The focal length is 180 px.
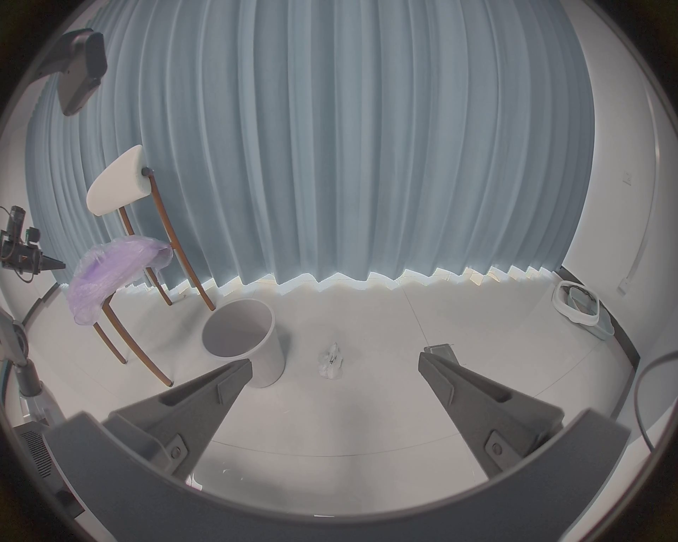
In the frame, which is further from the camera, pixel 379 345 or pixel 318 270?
pixel 318 270

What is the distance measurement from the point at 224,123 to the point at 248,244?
21.85 inches

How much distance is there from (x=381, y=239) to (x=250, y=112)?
75.1 cm

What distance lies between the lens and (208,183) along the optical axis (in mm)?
686

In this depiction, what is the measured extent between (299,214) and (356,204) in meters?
0.268

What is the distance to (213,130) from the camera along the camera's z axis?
20.34 inches

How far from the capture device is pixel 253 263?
2.983ft

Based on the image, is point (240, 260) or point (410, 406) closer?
point (410, 406)

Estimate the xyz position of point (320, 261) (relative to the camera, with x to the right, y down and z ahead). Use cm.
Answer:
(-8.3, -5.5, 87.6)

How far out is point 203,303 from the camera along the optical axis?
84.8cm

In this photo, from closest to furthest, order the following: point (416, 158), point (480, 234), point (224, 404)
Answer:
point (224, 404), point (416, 158), point (480, 234)

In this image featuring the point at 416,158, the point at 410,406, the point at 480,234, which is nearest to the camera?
the point at 410,406

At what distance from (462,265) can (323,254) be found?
743 millimetres

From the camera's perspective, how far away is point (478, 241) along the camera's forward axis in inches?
31.12

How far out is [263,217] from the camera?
0.732m

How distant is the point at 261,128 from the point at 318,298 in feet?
2.508

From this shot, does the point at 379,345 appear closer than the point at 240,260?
Yes

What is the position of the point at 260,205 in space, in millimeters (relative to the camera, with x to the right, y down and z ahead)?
(-321, -280, 705)

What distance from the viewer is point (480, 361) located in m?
0.533

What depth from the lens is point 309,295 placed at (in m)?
0.901

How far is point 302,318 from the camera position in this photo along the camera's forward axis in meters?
0.779

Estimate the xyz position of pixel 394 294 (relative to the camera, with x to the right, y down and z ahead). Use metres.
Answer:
(0.278, 0.105, 0.875)

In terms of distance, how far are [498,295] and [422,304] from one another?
19.06 inches
